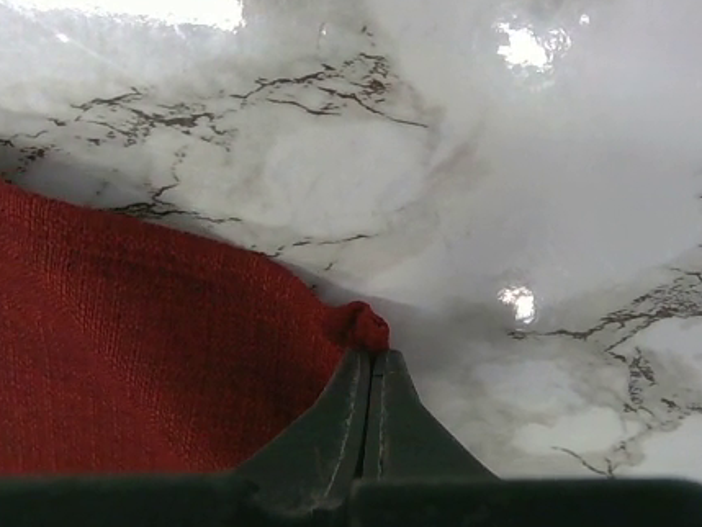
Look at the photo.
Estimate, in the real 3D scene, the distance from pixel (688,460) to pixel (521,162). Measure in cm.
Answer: 9.2 centimeters.
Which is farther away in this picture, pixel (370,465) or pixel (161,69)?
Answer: Pixel (161,69).
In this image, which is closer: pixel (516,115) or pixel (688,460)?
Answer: Pixel (516,115).
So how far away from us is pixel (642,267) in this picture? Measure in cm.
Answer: 14.0 centimeters.
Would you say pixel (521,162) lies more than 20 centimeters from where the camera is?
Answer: No.
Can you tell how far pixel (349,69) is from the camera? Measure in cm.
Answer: 13.1 centimeters.
